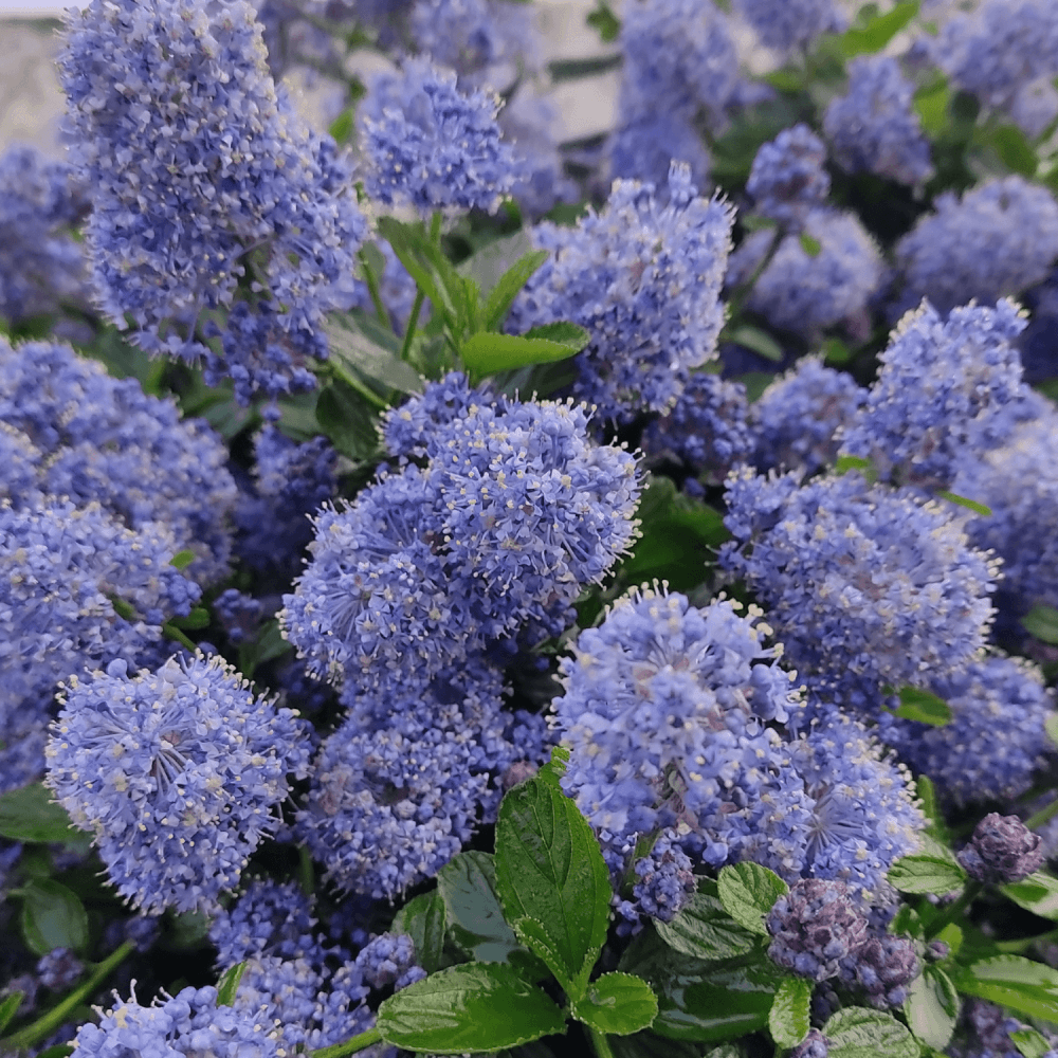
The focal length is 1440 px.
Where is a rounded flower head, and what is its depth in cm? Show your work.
Position in the image: (670, 719)
Edge pixels: (655, 827), (682, 597)
Apparent size = √((682 − 655)² + (827 − 597)²) = 232 px
Physical size ≈ 3.1 cm
Depth = focal length × physical size ÷ apparent size = 1440 × 3.1 ÷ 232 = 19.2 cm
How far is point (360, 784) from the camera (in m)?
0.238
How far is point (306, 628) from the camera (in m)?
0.230
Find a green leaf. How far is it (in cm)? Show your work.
Position in the image: (552, 872)
Edge pixels: (523, 783), (586, 982)
Apparent size = √((586 − 523)² + (982 − 783)²) = 209 px
Physical size ≈ 3.2 cm
Depth = focal length × physical size ÷ apparent size = 1440 × 3.2 ÷ 209 = 22.0 cm
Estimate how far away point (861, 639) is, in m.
0.239
